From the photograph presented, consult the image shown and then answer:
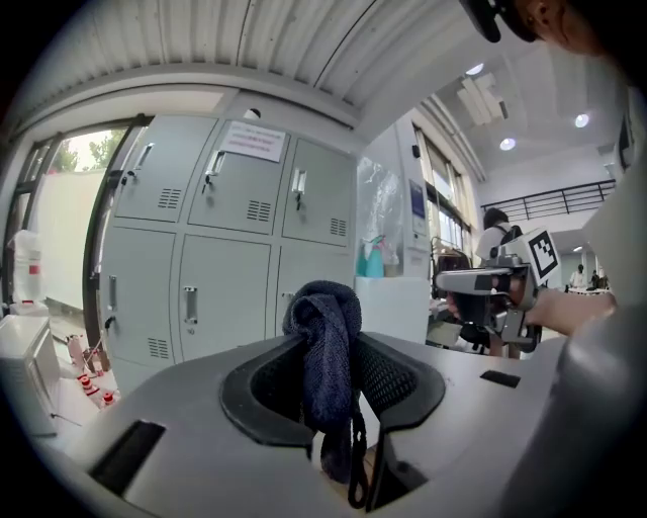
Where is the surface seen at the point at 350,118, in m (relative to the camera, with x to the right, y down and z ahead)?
(0.226, -1.307, 1.128)

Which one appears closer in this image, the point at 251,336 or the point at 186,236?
the point at 186,236

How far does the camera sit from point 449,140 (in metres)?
2.713

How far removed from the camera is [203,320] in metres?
0.367

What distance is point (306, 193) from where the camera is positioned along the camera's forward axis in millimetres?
539

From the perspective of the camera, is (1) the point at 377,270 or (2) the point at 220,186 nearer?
(2) the point at 220,186

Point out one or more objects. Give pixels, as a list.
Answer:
- cloth [321,310]

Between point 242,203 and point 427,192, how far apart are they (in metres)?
2.966

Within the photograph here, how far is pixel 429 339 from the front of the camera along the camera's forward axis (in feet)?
3.889

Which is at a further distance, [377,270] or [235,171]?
[377,270]

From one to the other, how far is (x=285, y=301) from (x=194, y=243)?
1.107ft

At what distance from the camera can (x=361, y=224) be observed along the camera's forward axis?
746mm

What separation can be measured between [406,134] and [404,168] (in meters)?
0.831

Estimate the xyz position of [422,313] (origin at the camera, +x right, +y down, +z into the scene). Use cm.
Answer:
(54.8, 31.5, 76.4)

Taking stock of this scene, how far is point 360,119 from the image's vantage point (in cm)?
113.1

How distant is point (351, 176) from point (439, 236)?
8.618ft

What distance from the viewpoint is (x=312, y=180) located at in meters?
0.553

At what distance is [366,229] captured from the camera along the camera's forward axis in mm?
760
